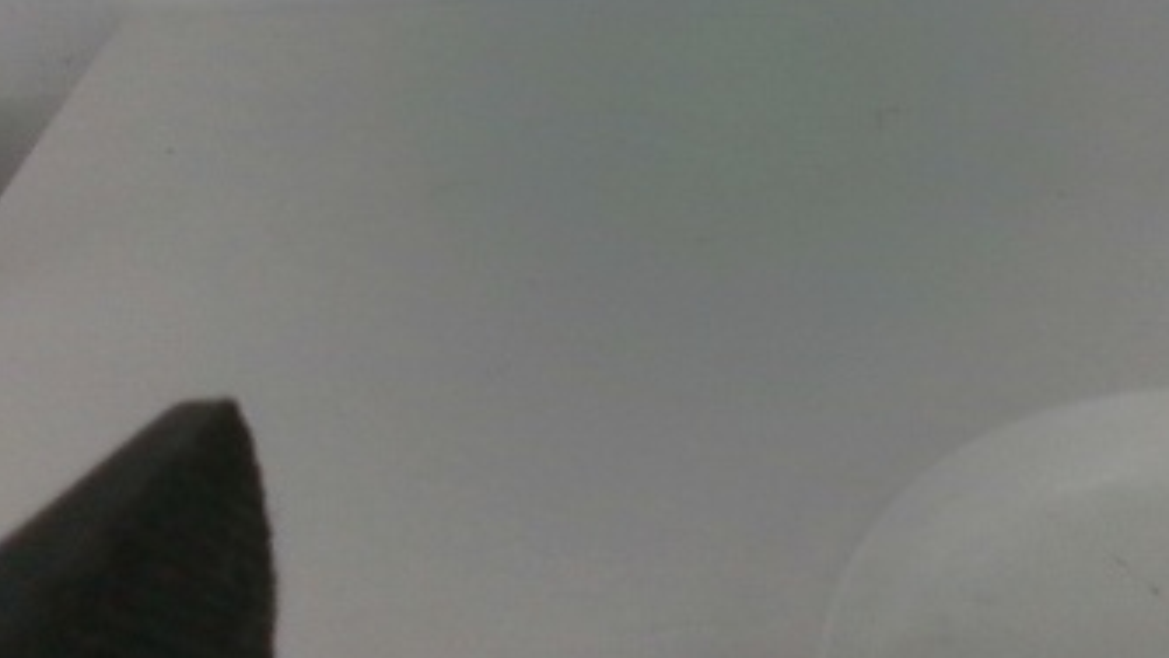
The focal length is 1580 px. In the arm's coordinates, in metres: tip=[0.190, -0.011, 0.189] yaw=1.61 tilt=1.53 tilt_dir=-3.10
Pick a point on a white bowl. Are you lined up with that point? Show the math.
White bowl: pixel (1128, 544)
Going straight down, the gripper lands: below the picture
Gap right in the picture: about 0.085 m
Gap up in the picture: about 0.177 m
Picture right, in the arm's axes = (cos(yaw), sin(yaw)) = (cos(1.61), sin(1.61)) = (-0.039, 0.999)
Picture up, in the arm's axes = (-sin(yaw), cos(yaw)) = (-0.999, -0.039)
Move = gap right * picture right + gap up * picture up = 0.085 * (-0.039, 0.999) + 0.177 * (-0.999, -0.039) = (-0.180, 0.078) m
Goal = tip + move = (0.190, -0.011) + (-0.180, 0.078) = (0.010, 0.067) m
Distance to move = sqrt((-0.180)^2 + 0.078^2) = 0.196 m
Lined up (within 0.02 m)? 0.196 >= 0.02, so no
